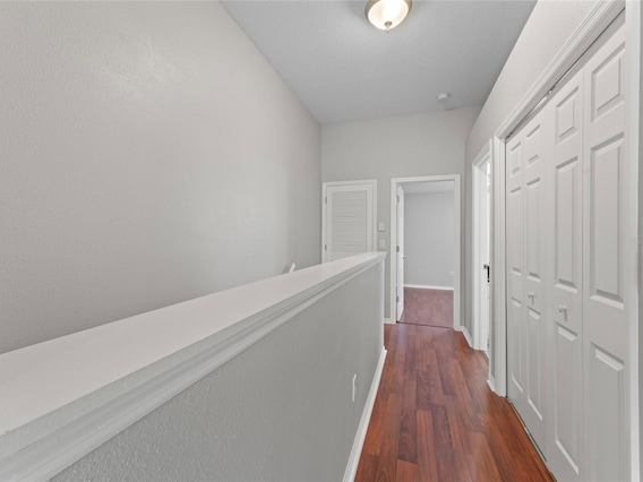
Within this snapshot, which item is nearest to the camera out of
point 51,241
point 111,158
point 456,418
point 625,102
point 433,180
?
point 625,102

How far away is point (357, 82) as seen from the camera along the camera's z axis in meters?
3.22

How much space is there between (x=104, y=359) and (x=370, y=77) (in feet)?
11.2

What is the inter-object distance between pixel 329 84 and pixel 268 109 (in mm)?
818

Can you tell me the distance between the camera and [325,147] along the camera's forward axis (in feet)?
14.6

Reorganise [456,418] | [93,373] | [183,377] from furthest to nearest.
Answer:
[456,418], [183,377], [93,373]

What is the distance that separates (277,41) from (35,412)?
301 centimetres

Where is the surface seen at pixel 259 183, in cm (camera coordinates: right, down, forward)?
(-57, -53, 277)

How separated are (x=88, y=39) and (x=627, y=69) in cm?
200

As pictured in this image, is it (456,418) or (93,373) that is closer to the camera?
(93,373)

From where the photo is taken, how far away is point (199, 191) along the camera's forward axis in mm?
1984

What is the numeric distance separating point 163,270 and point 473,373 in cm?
263

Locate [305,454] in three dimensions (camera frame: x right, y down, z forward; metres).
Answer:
(-0.05, 0.64, 0.91)

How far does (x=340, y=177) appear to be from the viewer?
14.4 ft

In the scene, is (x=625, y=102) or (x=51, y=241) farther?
(x=51, y=241)

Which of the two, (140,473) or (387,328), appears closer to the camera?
(140,473)

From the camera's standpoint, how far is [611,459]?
1119 millimetres

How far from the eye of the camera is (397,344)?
341cm

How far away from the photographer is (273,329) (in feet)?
2.25

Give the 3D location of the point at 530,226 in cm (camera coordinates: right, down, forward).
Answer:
(122, -8, 183)

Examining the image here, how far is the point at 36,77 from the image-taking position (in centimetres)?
111

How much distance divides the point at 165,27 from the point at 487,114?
2527mm

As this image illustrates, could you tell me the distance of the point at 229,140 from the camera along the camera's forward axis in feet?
7.56
